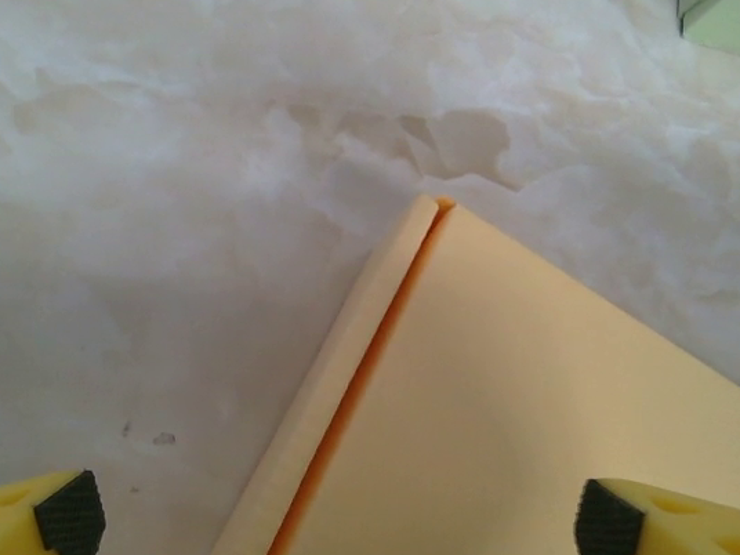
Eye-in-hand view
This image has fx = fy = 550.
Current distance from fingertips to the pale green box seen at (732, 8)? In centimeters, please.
Approximately 23.5 cm
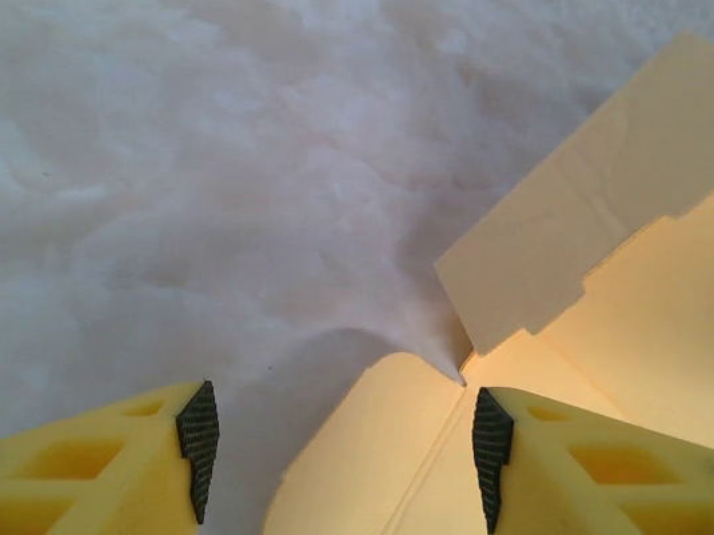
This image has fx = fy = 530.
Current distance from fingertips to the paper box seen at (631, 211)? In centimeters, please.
Approximately 8.9 cm
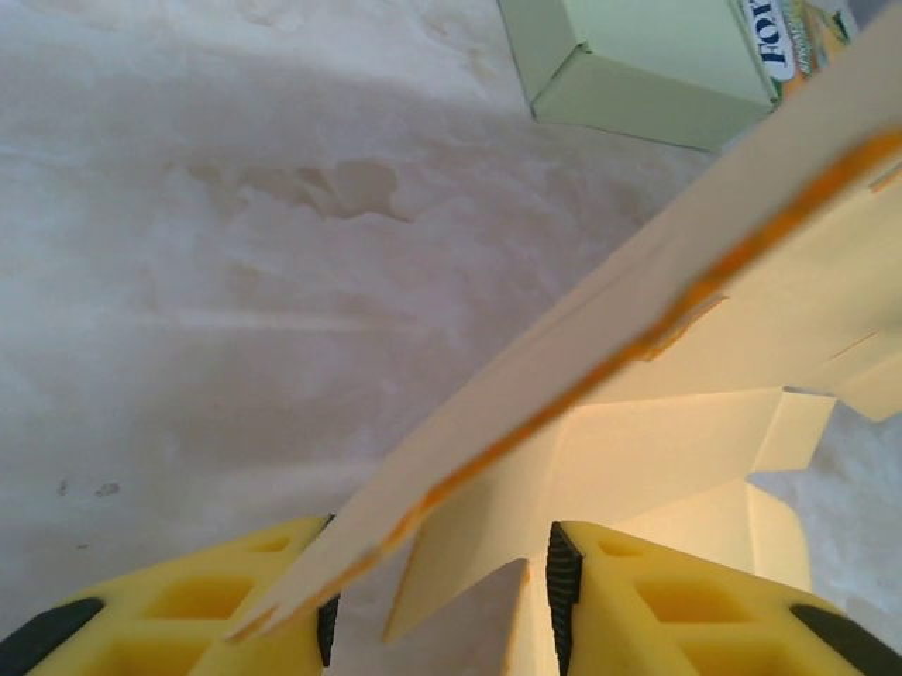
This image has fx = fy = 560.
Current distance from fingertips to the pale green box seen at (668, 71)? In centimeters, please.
Approximately 26.6 cm
